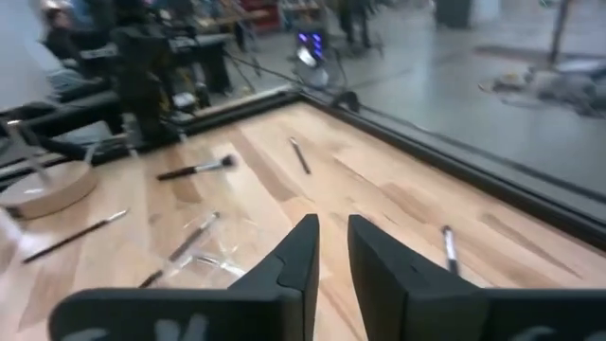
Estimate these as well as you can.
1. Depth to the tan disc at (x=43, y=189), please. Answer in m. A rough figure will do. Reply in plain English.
Close to 0.5 metres.
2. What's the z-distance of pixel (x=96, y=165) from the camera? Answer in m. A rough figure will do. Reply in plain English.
I'd estimate 0.6 metres.
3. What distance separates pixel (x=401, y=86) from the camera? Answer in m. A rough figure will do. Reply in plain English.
I'd estimate 3.3 metres.
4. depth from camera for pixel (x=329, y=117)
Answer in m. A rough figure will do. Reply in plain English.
About 0.7 metres.
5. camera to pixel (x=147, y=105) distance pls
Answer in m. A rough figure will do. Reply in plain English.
Somewhere near 0.6 metres.
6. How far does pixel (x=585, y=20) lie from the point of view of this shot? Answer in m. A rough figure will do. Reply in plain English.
2.9 metres.
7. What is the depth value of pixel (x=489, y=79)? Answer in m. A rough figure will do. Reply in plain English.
It's about 3.1 metres away.
